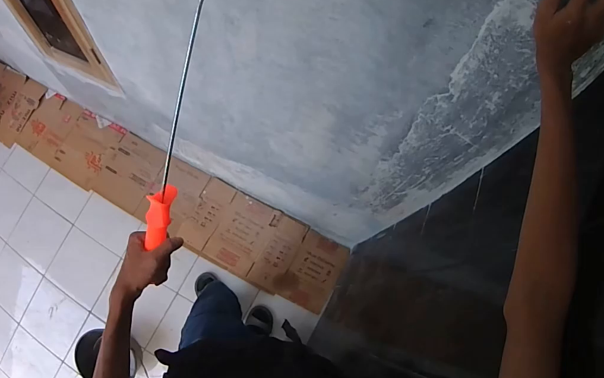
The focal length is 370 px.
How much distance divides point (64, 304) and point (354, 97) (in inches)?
61.91

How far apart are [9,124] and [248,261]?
5.012ft

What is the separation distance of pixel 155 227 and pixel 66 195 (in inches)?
56.03

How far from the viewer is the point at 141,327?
4.569ft

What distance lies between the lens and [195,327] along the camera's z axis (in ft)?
2.298

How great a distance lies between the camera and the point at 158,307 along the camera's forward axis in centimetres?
143.1

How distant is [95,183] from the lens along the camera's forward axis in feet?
5.096

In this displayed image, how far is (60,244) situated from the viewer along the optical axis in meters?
1.441

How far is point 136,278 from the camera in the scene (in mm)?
451

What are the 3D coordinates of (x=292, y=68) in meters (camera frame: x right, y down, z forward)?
(-0.013, -0.225, 0.659)

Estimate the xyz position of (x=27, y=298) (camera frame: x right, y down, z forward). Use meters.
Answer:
(-1.278, 0.578, 1.337)

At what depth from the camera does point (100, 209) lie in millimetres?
1518

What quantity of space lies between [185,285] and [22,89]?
1.468m

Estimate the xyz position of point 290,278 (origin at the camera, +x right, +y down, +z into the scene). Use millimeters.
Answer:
(-43, 387, 1559)

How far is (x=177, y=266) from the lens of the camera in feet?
4.917

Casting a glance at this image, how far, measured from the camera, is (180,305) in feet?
4.691

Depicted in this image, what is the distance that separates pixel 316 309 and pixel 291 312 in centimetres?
10.7
